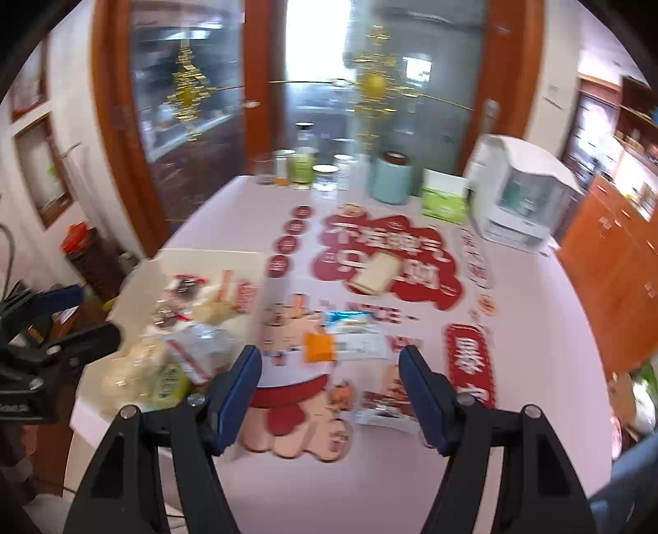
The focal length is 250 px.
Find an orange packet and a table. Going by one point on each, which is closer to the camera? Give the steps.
Orange packet: pixel (318, 347), depth ≈ 35.6 cm
Table: pixel (534, 328), depth ≈ 40.7 cm
Compare the depths: 35.6 < 40.7
Closer to the camera: orange packet
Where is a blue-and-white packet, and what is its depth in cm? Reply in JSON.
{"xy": [355, 333], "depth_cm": 37.4}
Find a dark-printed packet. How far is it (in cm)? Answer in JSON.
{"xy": [386, 404], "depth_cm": 30.7}
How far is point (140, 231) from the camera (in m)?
1.04
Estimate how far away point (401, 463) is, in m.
0.26
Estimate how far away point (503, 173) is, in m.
0.46
